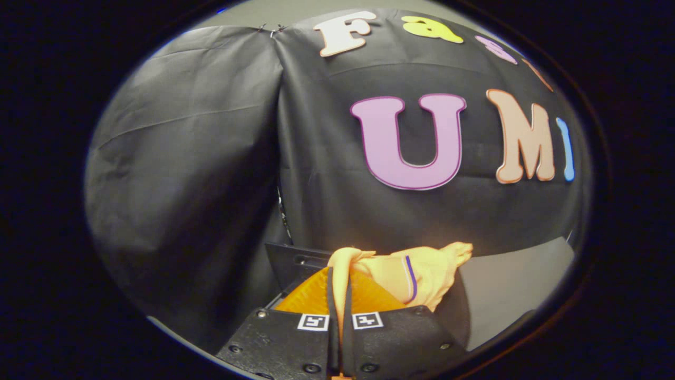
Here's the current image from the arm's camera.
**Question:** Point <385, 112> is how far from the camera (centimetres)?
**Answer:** 38.7

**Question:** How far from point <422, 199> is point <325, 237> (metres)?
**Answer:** 0.333

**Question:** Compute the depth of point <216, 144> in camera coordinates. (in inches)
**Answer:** 11.7

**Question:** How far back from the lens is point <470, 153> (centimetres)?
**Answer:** 33.2

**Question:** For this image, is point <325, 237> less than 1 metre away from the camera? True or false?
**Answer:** true

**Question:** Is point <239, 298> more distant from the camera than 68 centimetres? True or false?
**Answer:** false

